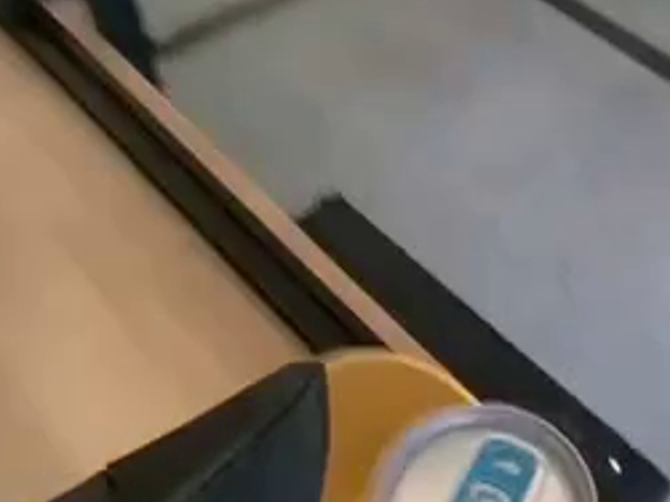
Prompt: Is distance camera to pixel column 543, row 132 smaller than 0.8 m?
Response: no

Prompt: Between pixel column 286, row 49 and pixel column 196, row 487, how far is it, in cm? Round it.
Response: 186 cm

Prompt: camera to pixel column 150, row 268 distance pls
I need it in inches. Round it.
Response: 17 in

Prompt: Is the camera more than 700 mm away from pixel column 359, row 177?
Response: yes

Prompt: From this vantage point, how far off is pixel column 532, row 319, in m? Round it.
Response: 1.39 m

